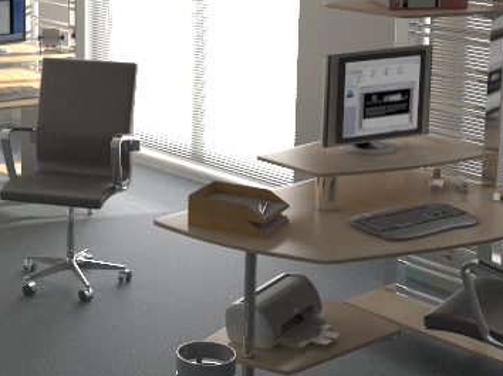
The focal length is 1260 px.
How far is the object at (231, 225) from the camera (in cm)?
468.7
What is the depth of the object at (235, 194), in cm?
467.6
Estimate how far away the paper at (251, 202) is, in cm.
467.9
